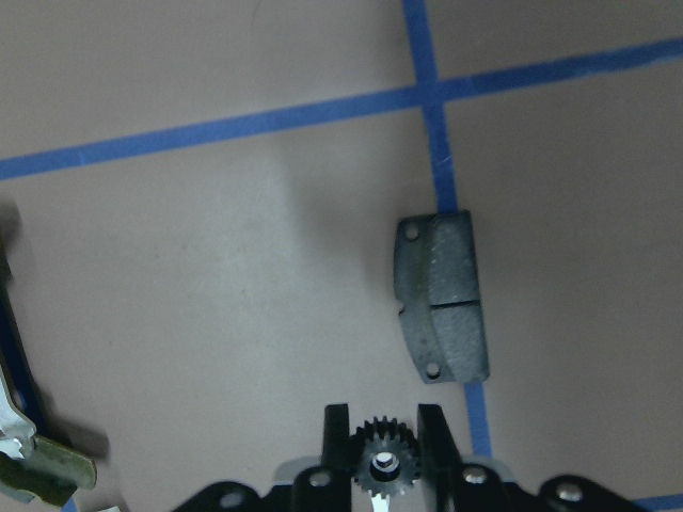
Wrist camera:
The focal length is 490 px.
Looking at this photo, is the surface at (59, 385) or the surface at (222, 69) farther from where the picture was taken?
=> The surface at (59, 385).
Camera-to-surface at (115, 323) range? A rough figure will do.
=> Approximately 10 inches.
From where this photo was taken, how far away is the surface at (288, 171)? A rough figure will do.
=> Approximately 9 inches.
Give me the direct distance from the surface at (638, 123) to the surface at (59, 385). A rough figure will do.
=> Approximately 13 inches.
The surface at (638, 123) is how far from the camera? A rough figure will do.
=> Approximately 9 inches.
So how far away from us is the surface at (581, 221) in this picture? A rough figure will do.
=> Approximately 9 inches.
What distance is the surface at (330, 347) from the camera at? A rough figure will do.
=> Approximately 10 inches.
